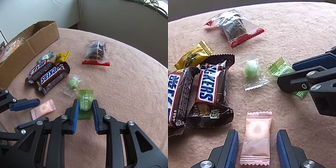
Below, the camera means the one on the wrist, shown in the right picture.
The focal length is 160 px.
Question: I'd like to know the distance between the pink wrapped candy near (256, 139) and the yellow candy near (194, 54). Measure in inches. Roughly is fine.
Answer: 4in

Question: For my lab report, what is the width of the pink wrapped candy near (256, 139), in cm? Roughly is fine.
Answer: 2cm

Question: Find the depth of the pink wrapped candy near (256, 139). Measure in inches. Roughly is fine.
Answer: 5in

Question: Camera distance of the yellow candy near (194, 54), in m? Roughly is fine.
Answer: 0.16m

